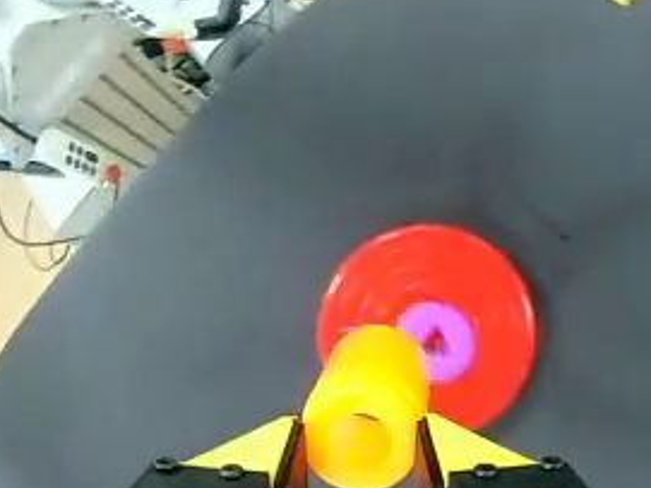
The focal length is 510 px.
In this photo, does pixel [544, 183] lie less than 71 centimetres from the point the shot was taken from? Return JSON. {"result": true}
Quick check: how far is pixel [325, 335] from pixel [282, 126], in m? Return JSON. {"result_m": 0.189}
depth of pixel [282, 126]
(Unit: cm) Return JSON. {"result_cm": 45.0}
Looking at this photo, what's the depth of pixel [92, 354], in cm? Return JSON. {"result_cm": 46.7}
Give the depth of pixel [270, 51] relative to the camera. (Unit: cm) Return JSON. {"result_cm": 46.3}
